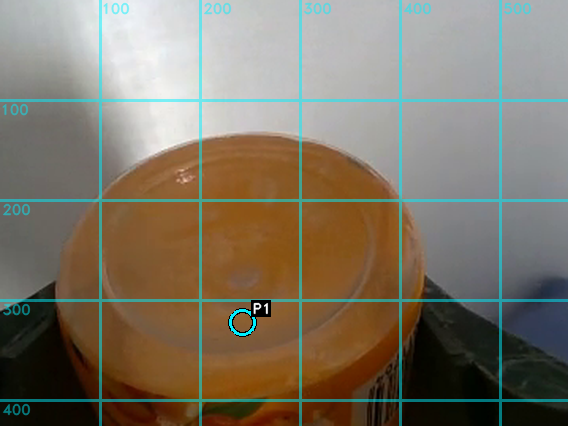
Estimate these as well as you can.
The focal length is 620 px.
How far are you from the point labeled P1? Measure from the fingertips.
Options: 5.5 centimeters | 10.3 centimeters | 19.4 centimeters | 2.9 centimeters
5.5 centimeters
